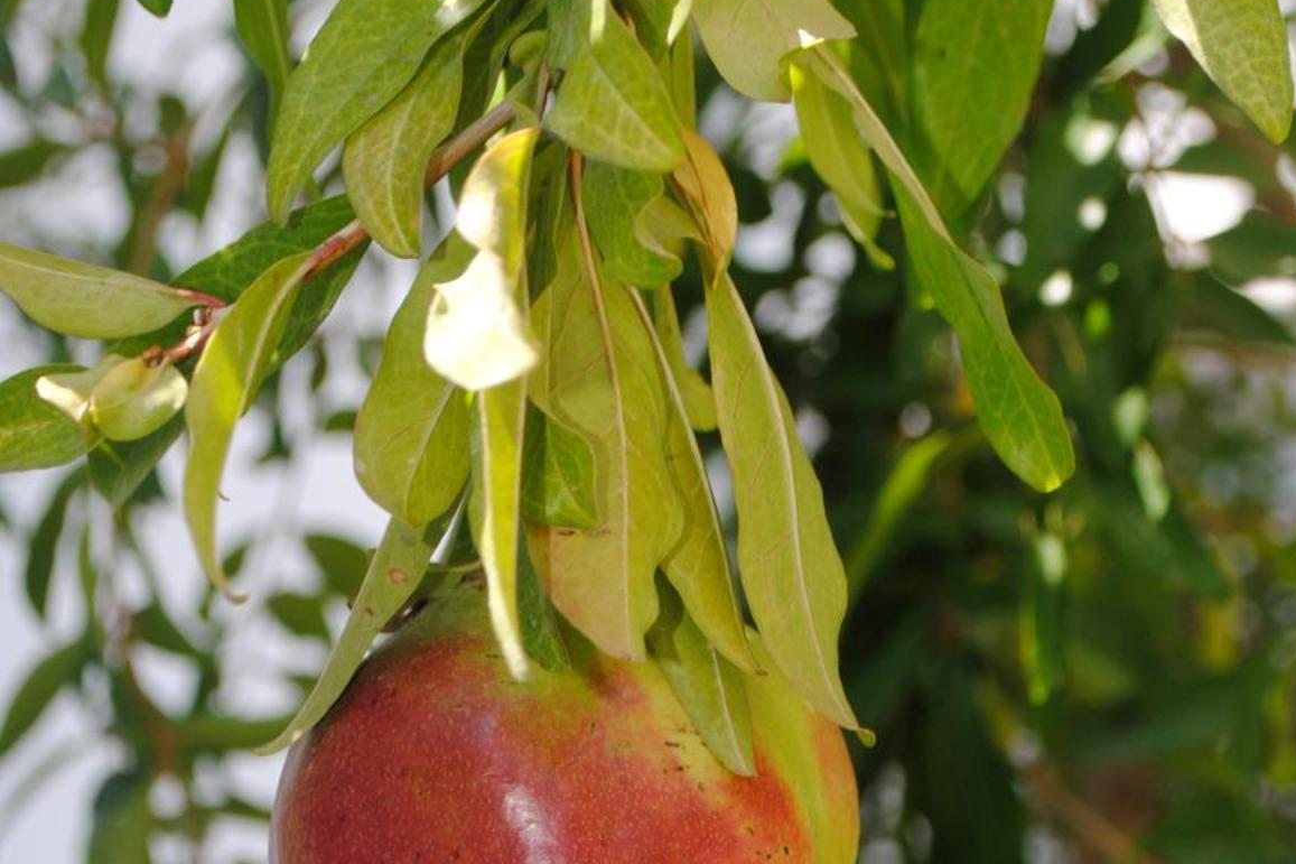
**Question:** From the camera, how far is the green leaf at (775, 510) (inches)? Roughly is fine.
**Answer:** 17

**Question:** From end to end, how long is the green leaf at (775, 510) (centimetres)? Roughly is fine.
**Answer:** 6

